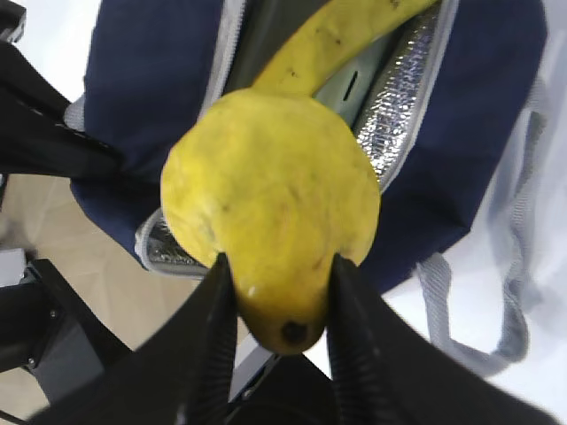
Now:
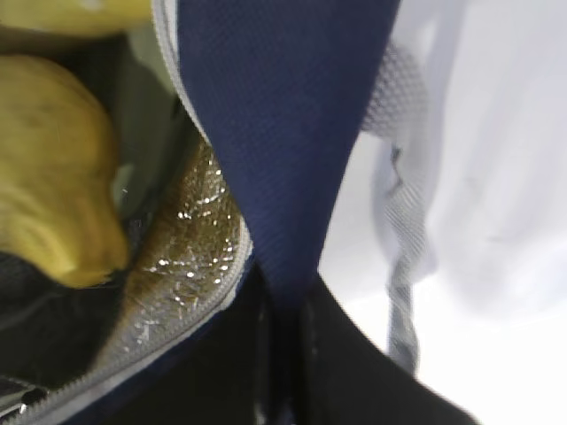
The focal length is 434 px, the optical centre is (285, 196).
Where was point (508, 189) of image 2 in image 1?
out of view
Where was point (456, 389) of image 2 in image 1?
[542, 370]
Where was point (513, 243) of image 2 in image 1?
out of view
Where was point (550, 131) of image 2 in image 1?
out of view
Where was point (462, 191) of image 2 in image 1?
out of view
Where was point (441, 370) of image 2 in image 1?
[531, 351]
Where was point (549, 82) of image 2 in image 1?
out of view
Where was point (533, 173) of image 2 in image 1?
out of view
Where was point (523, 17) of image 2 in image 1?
out of view
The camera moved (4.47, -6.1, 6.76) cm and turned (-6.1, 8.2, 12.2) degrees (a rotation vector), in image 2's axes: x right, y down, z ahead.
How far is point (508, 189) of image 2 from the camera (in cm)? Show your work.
Same point in image 1: out of view, so can't triangulate
Estimated depth ≈ 21.2 cm
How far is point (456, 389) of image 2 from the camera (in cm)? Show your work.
Same point in image 1: (542, 370)
Lens distortion: small
With the camera's turn undone = (542, 370) rotated by (6.1, -8.2, -12.2) degrees = (481, 263)
Parallax in y = 263 − 389 = -126 px
Pixels from centre = 263 − 196 = 67 px
Depth = (focal length × move down − pixels from centre × move ahead) / parallax = (434 × (-6.1) − 67 × 6.76) / (-126) = (-2647.4 − 452.92) / (-126) = -3100.32 / (-126) = 24.6 cm
